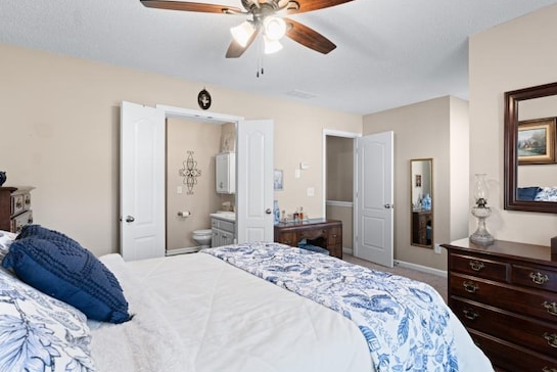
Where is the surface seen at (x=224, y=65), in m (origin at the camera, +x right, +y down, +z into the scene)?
(-0.55, -1.24, 3.32)

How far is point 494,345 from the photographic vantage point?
6.37 feet

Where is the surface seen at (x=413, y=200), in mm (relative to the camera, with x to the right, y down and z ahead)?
(2053, 226, 4626)

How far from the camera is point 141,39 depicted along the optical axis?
2774 mm

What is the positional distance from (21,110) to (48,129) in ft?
0.77

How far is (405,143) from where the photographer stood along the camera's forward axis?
4750mm

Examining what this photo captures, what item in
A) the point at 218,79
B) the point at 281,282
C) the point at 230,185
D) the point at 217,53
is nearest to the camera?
the point at 281,282

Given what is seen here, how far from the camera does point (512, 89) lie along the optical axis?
230 centimetres

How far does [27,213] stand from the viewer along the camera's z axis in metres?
2.59

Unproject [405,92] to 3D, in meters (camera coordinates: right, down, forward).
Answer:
(1.69, -1.24, 4.09)

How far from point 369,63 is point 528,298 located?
96.1 inches

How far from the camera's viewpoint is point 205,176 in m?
6.01

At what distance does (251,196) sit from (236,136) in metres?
0.81

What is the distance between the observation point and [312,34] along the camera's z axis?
81.2 inches

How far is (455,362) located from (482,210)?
1388 millimetres

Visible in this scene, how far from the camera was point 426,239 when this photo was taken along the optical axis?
176 inches

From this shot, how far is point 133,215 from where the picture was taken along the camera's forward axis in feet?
10.9

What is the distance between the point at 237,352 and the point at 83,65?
11.0 feet

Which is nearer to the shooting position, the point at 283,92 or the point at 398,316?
the point at 398,316

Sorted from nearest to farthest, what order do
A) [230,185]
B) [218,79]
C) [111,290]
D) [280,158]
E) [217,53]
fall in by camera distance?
1. [111,290]
2. [217,53]
3. [218,79]
4. [280,158]
5. [230,185]

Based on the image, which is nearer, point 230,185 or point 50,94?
point 50,94

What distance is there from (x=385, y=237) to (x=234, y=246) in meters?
3.14

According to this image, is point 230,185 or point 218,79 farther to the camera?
point 230,185
